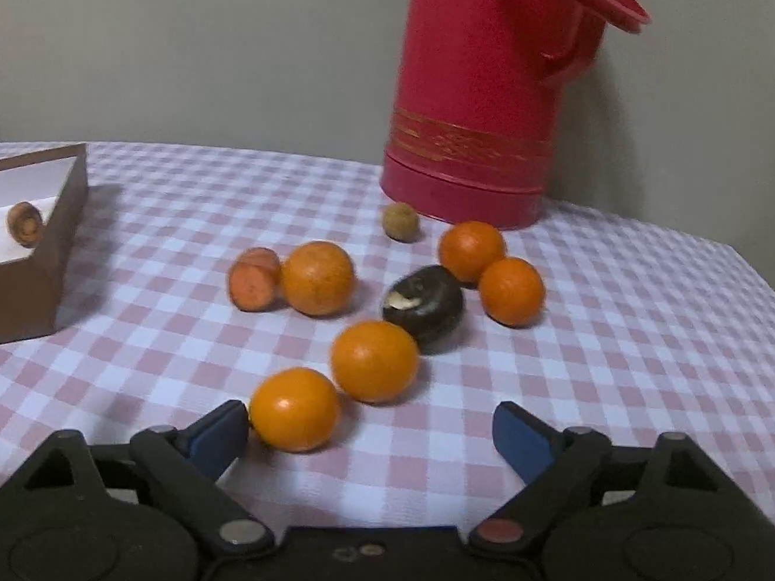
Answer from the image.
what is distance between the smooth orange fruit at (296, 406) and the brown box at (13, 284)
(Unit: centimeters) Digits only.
15.3
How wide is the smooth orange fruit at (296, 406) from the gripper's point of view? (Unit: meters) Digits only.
0.033
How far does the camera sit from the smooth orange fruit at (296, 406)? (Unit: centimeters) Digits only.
14.5
